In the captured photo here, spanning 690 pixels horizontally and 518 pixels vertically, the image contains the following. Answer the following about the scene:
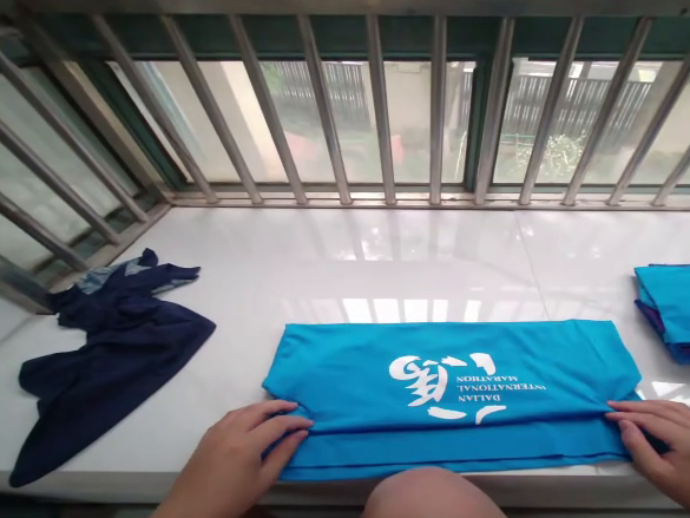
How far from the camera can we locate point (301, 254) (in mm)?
1044

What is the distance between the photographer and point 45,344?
25.38 inches

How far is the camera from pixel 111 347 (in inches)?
22.55

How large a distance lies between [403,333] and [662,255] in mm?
718

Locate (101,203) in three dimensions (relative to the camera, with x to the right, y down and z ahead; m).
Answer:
(-0.450, -0.130, 0.862)

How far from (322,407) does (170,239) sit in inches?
29.14

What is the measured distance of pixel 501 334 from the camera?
48.5 centimetres

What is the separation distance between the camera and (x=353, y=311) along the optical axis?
4.256ft

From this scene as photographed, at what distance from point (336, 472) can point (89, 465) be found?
28.5 cm

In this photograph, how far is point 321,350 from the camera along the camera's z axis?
521 mm

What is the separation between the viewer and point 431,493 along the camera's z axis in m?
0.279

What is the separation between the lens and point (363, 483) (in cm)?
36.1

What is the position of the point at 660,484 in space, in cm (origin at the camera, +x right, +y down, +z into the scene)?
(30.8, 29.5, 26.7)

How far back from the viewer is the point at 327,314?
1348 mm

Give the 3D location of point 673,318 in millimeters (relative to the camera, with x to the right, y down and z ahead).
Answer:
(436, 101, 395)

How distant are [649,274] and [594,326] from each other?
6.76 inches
